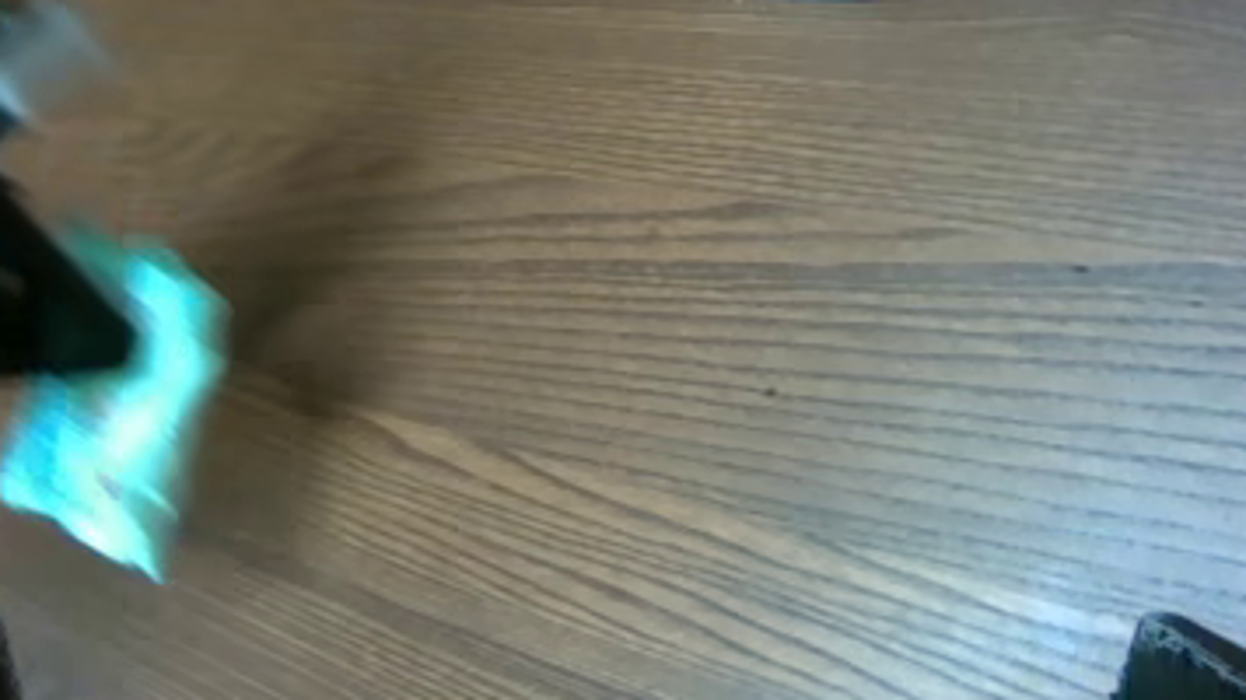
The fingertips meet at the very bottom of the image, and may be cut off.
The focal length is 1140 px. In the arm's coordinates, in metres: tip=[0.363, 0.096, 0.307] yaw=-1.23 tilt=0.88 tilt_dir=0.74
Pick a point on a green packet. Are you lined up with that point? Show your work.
Green packet: pixel (92, 467)
Where the gripper would land if lowered straight down: (985, 683)
Error right in the picture ≈ -0.273 m
Error up in the picture ≈ 0.068 m
Picture right, in the arm's axes = (cos(yaw), sin(yaw)) = (cos(-1.23), sin(-1.23)) = (0.334, -0.942)
Picture up, in the arm's axes = (-sin(yaw), cos(yaw)) = (0.942, 0.334)
Move = error right * picture right + error up * picture up = -0.273 * (0.334, -0.942) + 0.068 * (0.942, 0.334) = (-0.027, 0.280) m
Target = tip + move = (0.363, 0.096) + (-0.027, 0.280) = (0.336, 0.376) m
Distance to move = sqrt((-0.027)^2 + 0.280^2) = 0.281 m
Lined up (within 0.02 m)? 0.281 >= 0.02, so no
